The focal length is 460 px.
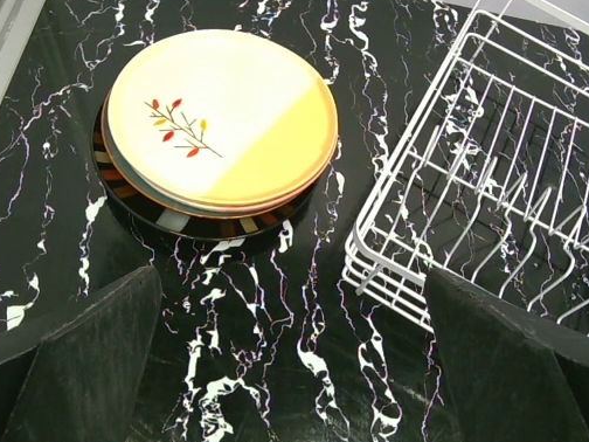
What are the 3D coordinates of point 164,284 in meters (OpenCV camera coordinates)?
(-0.113, 0.055, 0.398)

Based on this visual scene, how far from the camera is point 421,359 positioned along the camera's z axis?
1.344 feet

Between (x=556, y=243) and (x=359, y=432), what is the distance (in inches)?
12.10

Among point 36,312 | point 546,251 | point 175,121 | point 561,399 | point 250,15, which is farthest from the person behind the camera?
point 250,15

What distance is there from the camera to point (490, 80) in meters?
0.602

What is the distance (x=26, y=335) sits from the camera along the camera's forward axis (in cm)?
8.8

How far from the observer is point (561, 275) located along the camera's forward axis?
0.480 meters

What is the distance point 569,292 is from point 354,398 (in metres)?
0.266

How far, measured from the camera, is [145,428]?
1.131ft

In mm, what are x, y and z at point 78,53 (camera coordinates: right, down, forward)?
(-235, -182, 495)

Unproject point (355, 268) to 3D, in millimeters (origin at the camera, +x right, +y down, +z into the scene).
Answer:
(59, 46, 439)

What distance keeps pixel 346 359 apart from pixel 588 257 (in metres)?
0.309

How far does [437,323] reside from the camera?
13.8 cm

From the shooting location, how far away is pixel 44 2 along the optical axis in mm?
520

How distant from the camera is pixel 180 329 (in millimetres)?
383

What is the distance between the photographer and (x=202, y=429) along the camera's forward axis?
35.1 cm

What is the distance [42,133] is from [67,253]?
0.131 meters

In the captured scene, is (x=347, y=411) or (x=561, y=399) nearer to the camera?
(x=561, y=399)

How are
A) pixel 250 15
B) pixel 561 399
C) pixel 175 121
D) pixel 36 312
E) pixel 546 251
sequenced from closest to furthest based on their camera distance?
1. pixel 561 399
2. pixel 36 312
3. pixel 175 121
4. pixel 546 251
5. pixel 250 15

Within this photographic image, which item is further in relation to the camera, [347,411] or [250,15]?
[250,15]

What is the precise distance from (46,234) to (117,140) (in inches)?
4.13

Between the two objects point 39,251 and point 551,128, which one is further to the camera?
point 551,128

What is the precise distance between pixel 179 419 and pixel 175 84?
292 mm
